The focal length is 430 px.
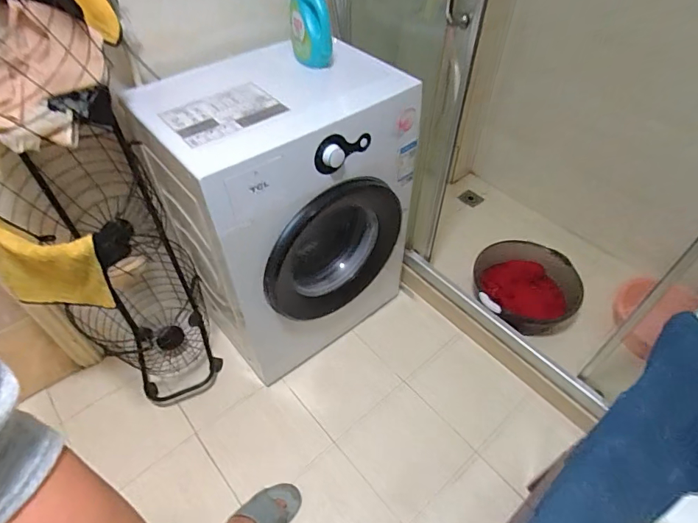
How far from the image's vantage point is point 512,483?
3.959ft

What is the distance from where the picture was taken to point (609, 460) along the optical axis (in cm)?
47.6

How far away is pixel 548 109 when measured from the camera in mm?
1790

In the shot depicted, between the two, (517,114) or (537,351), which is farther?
(517,114)

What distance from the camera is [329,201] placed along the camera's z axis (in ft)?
3.463

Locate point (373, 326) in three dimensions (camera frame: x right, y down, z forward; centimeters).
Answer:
(9.1, 23.9, 159.0)

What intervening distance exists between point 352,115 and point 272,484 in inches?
40.44

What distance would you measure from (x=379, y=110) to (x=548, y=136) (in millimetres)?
1174

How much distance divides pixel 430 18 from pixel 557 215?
1102 mm

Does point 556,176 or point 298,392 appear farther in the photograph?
point 556,176

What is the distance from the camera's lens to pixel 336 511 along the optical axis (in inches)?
46.41

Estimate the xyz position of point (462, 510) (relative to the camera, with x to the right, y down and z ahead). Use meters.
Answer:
(0.317, 0.697, 1.198)

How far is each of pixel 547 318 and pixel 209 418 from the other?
45.08 inches

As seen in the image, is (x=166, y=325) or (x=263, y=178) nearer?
(x=263, y=178)

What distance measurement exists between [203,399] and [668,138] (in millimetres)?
1923

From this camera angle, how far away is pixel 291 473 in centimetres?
126.0

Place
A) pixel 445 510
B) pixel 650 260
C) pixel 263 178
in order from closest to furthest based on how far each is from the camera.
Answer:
pixel 263 178
pixel 445 510
pixel 650 260

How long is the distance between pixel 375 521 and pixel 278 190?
0.908 metres

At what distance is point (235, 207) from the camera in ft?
3.019

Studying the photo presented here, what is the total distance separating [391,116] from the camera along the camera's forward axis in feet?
3.366

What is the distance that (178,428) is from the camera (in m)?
1.345

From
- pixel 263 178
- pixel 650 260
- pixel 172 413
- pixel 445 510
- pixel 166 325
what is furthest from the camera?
pixel 650 260

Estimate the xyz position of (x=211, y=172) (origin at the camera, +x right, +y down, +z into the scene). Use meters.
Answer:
(-0.261, -0.169, 0.823)
